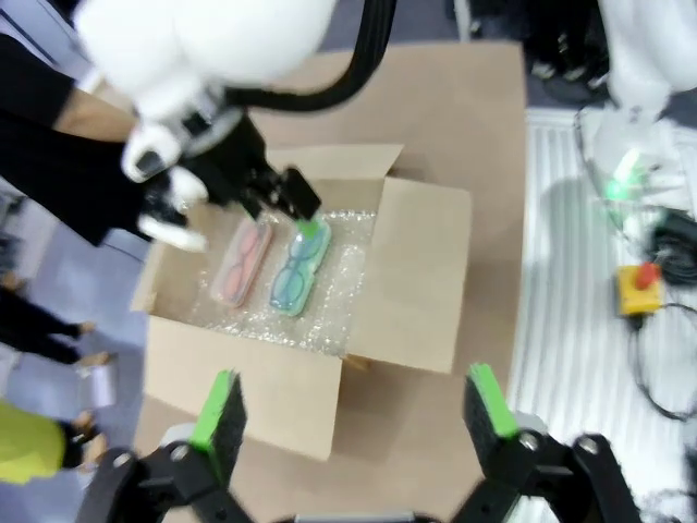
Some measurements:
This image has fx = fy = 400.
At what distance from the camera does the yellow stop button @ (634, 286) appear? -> ~53.3 centimeters
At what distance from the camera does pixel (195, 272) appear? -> ~67.8 centimeters
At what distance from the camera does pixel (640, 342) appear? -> ~54.0 centimeters
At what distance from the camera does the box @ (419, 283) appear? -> ~46.4 centimeters
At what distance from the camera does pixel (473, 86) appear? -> ~67.8 centimeters
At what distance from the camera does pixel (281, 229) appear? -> ~67.4 centimeters
